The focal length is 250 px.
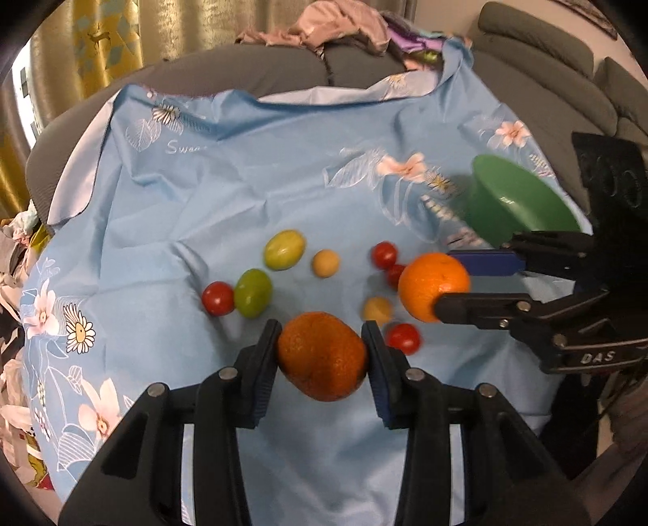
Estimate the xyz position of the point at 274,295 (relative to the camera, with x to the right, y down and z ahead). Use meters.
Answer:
(-0.047, 0.029, 0.230)

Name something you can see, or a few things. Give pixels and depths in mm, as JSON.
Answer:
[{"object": "green bowl", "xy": [514, 202], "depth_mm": 327}, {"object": "blue floral cloth", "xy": [242, 182], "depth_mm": 297}]

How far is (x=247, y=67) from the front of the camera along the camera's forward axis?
38.6 cm

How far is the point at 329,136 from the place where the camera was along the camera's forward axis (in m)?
0.425

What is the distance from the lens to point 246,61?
38.2 cm

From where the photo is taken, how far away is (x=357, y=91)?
488mm

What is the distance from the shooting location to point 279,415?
0.529 feet

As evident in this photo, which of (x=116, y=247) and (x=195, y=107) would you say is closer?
(x=116, y=247)

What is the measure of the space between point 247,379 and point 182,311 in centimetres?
14.1

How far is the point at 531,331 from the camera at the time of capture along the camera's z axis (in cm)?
8.0

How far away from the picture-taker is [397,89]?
51.7 cm

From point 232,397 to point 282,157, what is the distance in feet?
1.224

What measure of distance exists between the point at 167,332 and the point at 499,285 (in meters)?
0.323

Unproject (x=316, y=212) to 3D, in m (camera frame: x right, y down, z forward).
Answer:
(-0.009, -0.063, 0.293)

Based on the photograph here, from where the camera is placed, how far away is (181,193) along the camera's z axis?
0.972 feet

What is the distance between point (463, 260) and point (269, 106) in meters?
0.489

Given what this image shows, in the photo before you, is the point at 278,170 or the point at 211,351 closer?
the point at 211,351

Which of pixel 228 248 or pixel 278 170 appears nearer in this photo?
pixel 228 248
